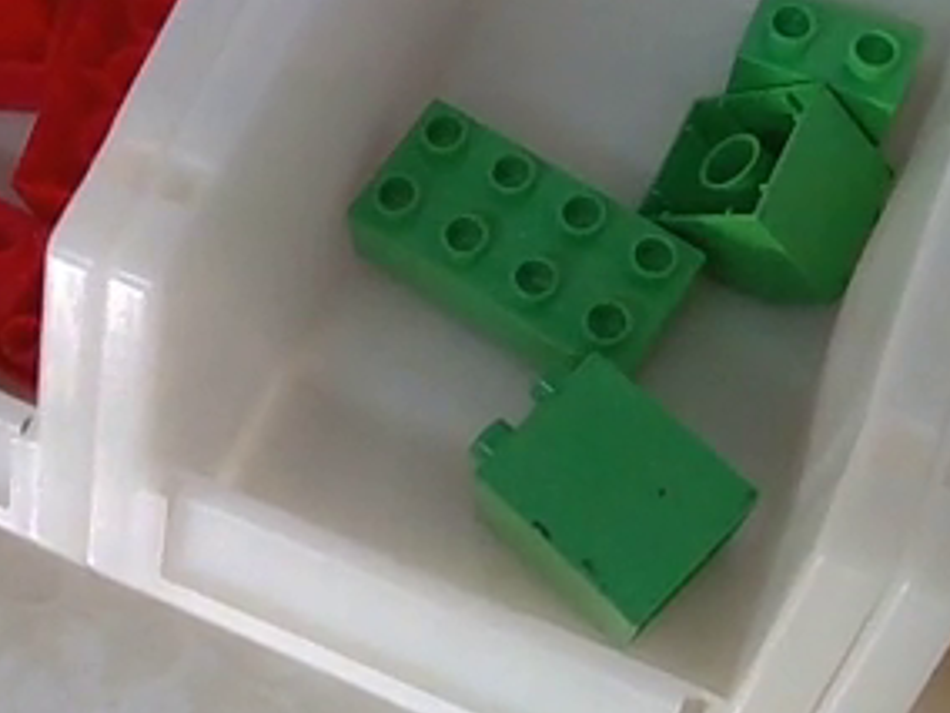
**Width across the green lego at pixel <603, 490>, please. I need it in cm. Just the number.**
3.8

**i need the depth for the green lego at pixel <603, 490>
I need it in cm. Just the number.**
22.6

